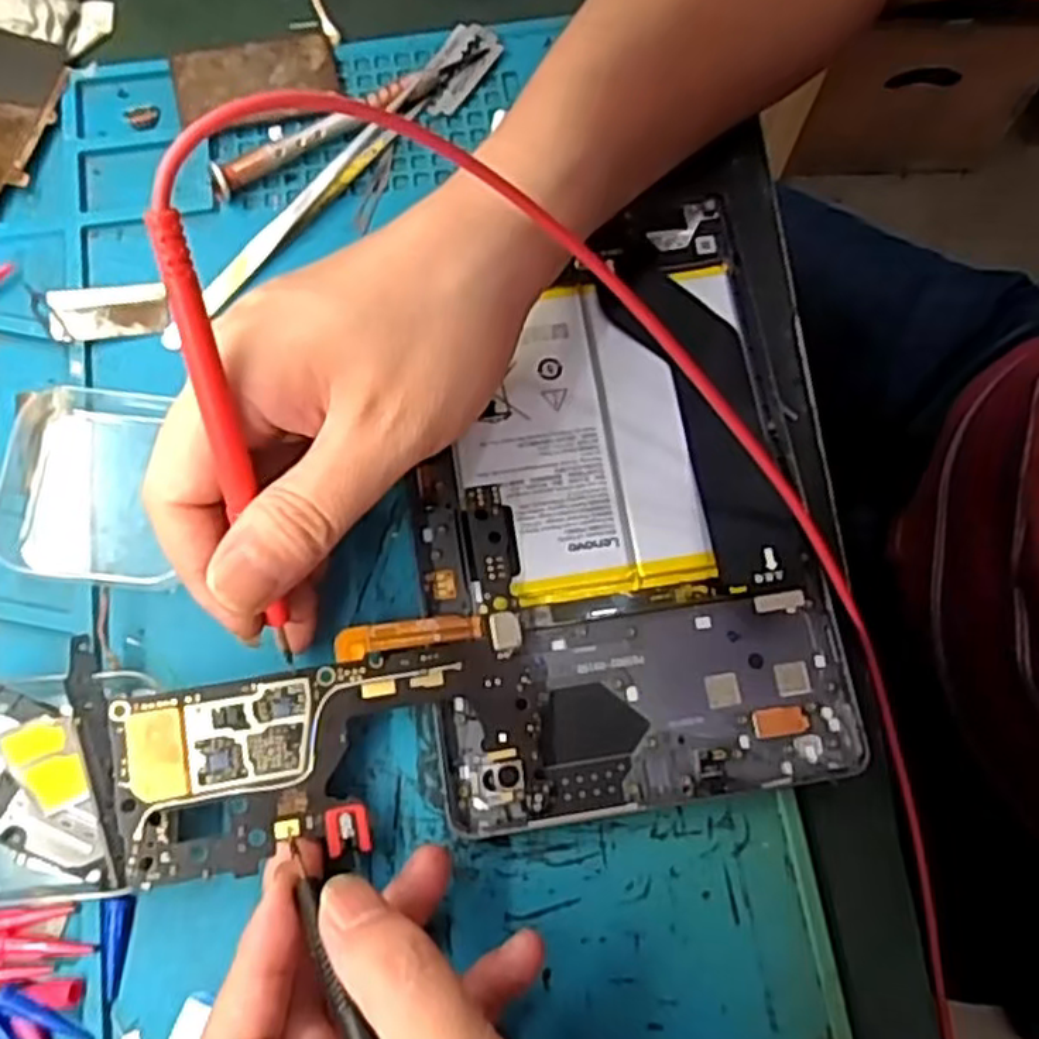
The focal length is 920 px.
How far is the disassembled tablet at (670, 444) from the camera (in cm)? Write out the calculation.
Opposite edges: (731, 130), (835, 781)
Real size ≈ 21.8 cm
Size in the image = sqrt((835 - 731)^2 + (781 - 130)^2) = 659 px
Distance from the camera = focal length * real size / size in the image = 920 * 21.8 / 659 = 30.4 cm
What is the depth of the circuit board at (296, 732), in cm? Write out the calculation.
Opposite edges: (114, 797), (536, 697)
Real size ≈ 12.8 cm
Size in the image = sqrt((536 - 114)^2 + (797 - 697)^2) = 434 px
Distance from the camera = focal length * real size / size in the image = 920 * 12.8 / 434 = 27.1 cm
